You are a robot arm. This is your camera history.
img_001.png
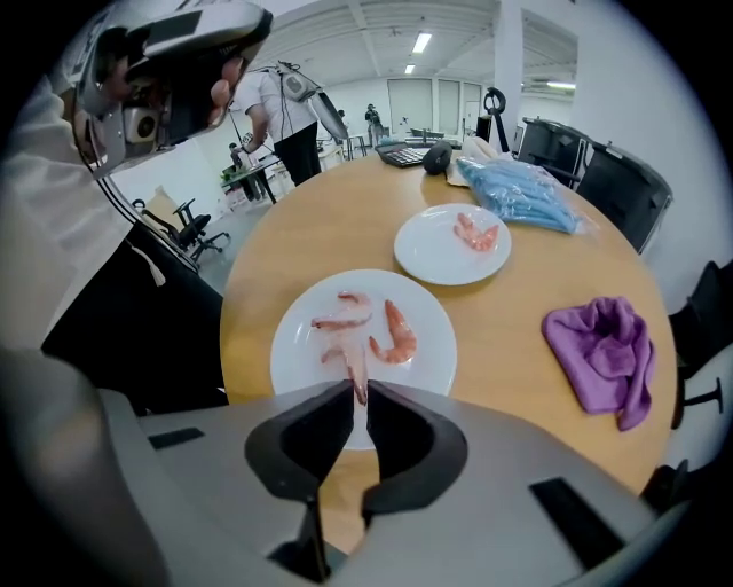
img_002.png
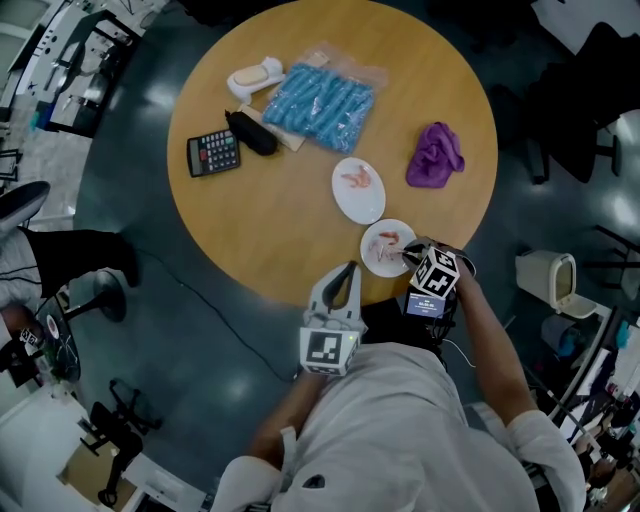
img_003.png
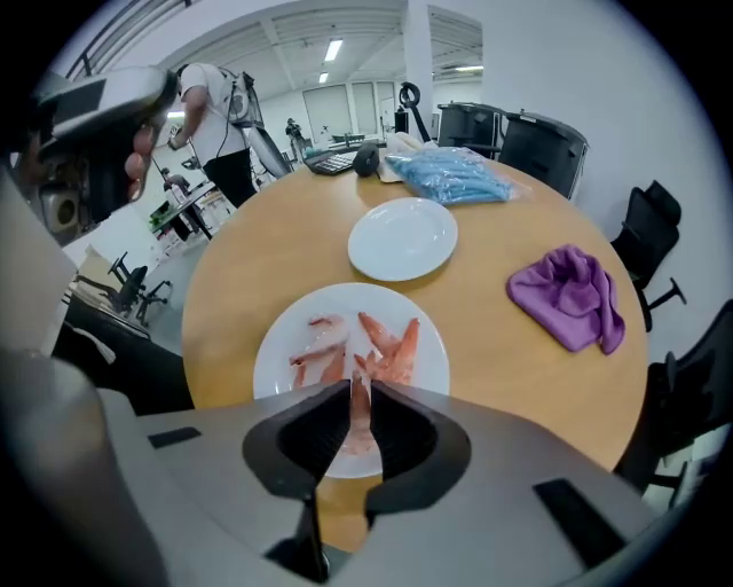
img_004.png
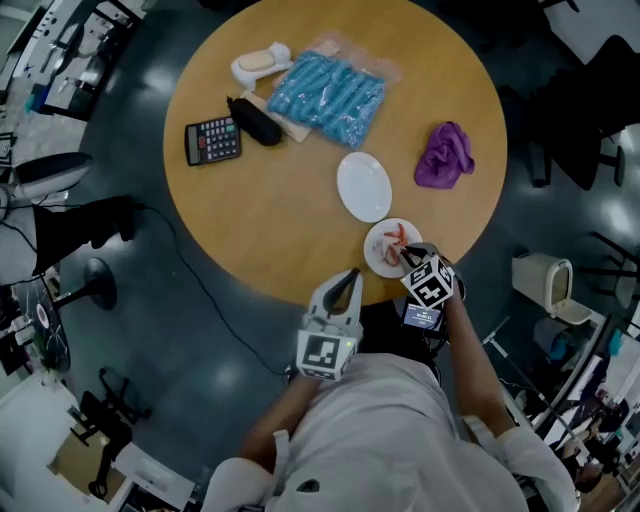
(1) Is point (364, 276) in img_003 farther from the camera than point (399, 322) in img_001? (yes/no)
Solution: yes
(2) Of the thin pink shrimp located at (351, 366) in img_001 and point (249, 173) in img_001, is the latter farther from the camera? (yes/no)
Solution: yes
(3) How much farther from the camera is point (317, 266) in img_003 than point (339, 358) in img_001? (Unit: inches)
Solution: 2.6 inches
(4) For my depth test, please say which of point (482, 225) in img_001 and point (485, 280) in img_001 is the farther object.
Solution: point (482, 225) in img_001
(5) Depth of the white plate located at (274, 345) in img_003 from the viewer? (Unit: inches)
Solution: 5.5 inches
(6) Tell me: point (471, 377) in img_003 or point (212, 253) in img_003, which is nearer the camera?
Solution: point (471, 377) in img_003
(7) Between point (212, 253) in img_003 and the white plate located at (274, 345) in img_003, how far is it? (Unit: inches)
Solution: 11.0 inches
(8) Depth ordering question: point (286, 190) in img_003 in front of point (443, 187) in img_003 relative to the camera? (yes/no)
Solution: no
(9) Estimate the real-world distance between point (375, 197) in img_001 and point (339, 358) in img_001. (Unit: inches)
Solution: 11.4 inches
